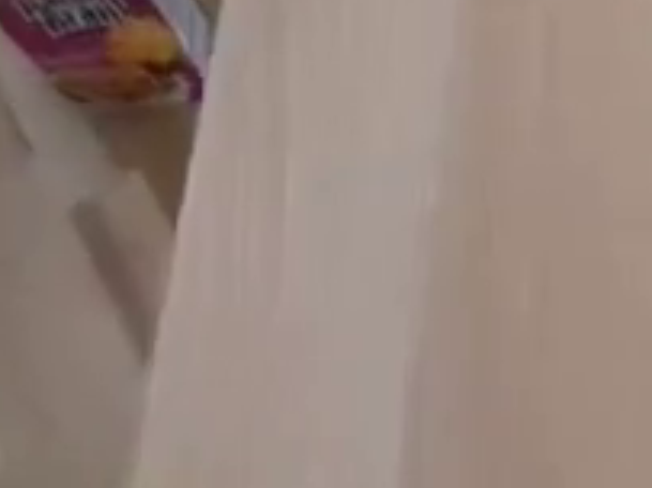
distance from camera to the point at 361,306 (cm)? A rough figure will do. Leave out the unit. 36
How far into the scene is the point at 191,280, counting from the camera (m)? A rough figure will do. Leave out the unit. 0.38
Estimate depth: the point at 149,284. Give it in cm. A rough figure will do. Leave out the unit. 55
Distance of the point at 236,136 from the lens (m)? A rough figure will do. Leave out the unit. 0.39
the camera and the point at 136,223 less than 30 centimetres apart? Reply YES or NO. NO
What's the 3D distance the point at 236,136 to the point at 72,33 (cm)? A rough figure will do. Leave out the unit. 17
